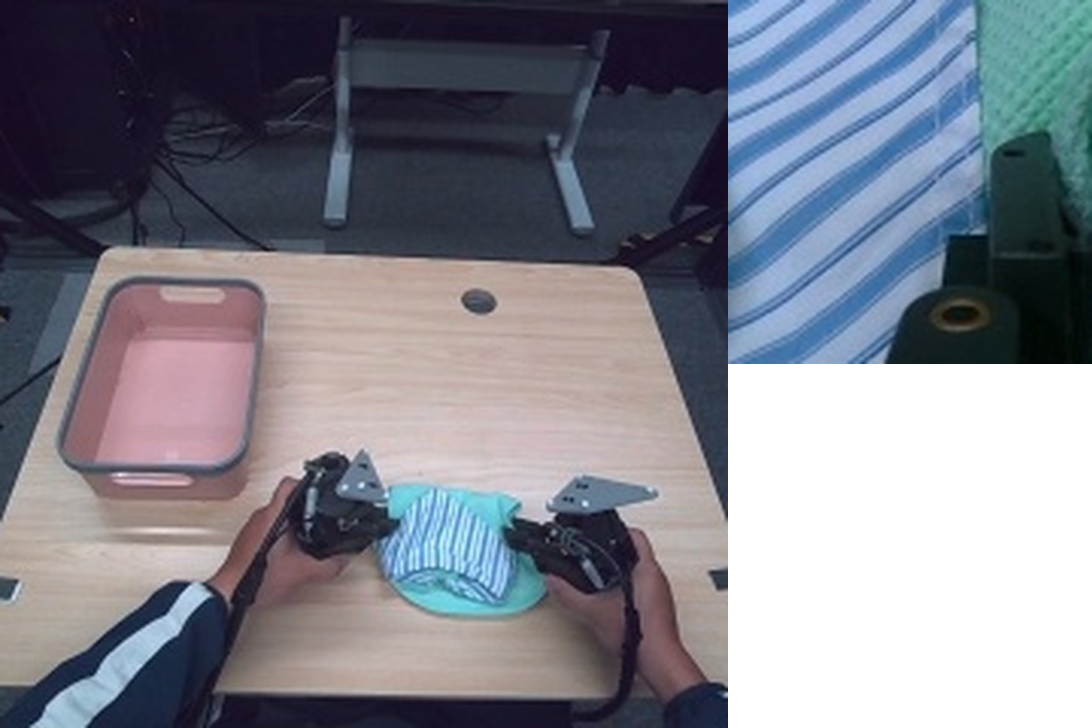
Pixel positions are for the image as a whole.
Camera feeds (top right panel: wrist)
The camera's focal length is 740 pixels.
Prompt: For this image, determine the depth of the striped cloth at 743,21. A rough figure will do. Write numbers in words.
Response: Fourteen centimetres.

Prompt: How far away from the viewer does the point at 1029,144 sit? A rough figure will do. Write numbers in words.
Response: Ten centimetres.

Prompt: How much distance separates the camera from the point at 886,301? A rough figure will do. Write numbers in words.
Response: Eleven centimetres.

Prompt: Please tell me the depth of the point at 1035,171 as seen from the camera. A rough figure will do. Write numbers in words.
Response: Nine centimetres.

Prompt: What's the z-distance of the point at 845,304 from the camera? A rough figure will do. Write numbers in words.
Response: Eleven centimetres.

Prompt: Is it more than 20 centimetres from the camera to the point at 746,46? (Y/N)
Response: N.

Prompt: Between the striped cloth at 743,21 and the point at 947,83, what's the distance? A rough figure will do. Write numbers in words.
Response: Five centimetres.

